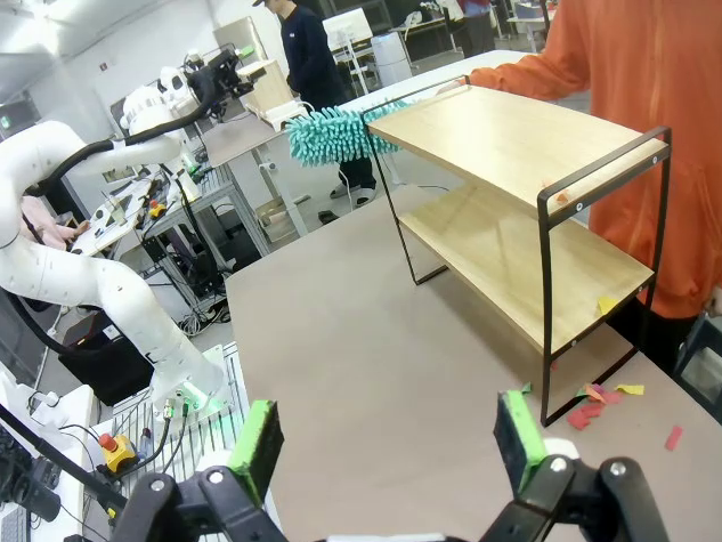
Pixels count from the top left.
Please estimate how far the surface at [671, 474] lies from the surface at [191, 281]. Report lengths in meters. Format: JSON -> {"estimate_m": 2.716}
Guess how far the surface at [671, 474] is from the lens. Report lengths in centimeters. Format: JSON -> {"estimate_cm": 37.0}
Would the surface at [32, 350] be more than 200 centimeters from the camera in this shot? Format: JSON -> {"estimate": true}
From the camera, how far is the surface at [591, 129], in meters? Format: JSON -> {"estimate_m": 0.397}
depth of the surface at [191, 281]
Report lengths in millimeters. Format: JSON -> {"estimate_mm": 2599}
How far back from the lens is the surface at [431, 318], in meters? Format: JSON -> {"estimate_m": 0.734}
